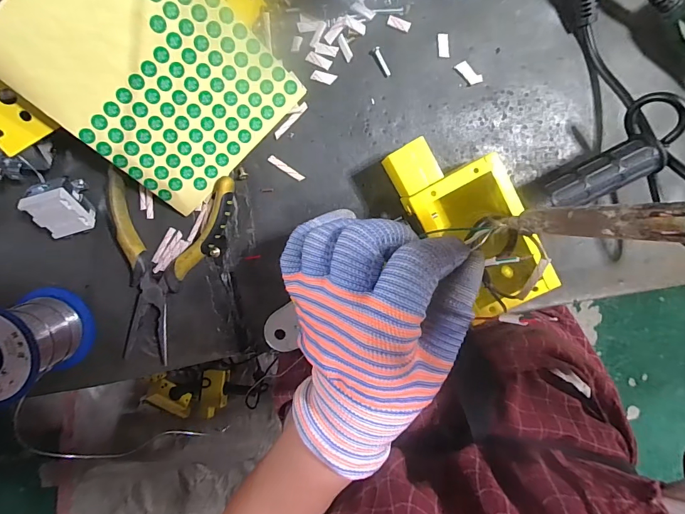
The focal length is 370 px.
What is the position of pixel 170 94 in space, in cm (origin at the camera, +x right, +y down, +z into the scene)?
(-11.7, -11.1, 24.1)

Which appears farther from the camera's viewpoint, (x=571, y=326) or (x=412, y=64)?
(x=571, y=326)

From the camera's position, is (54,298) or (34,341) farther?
(54,298)

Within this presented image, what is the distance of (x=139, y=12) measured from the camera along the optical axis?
0.21m

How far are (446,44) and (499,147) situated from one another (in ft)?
0.28

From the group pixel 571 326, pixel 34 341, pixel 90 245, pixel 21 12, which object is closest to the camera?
pixel 21 12

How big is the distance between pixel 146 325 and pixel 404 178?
0.23 m

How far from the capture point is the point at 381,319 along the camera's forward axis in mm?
167

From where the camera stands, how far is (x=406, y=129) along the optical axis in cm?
28.5

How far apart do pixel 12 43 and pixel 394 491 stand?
342 millimetres

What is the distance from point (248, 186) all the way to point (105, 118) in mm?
104

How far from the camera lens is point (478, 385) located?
1.075 ft

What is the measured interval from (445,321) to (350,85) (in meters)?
0.19

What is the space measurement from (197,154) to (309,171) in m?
0.08

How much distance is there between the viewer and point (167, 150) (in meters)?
0.25

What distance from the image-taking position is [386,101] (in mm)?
280

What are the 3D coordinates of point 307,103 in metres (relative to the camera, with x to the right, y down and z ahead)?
(-0.027, -0.115, 0.273)

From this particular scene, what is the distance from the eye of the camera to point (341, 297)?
177 millimetres

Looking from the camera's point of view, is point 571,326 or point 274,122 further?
point 571,326

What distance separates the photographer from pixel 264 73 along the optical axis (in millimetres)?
254

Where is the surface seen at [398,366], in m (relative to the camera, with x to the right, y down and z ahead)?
(0.024, 0.049, 0.171)

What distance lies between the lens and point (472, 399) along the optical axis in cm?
32.1

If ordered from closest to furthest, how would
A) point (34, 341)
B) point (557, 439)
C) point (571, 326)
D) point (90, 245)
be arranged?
point (34, 341)
point (90, 245)
point (557, 439)
point (571, 326)
